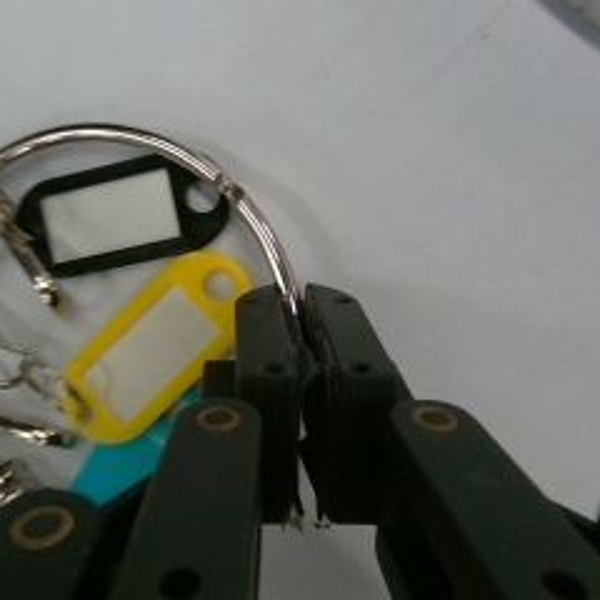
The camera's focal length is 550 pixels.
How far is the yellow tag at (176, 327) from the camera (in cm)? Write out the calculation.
True span ~ 4.8 cm
Edge pixels: (75, 424), (241, 266)
Span in the image = sqrt((241 - 75)**2 + (424 - 266)**2) = 229 px
Distance from the camera = focal length * true span / span in the image = 550 * 4.8 / 229 = 11.5 cm
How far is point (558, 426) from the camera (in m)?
0.109
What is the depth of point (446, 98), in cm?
10.9
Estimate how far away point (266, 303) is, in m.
0.090
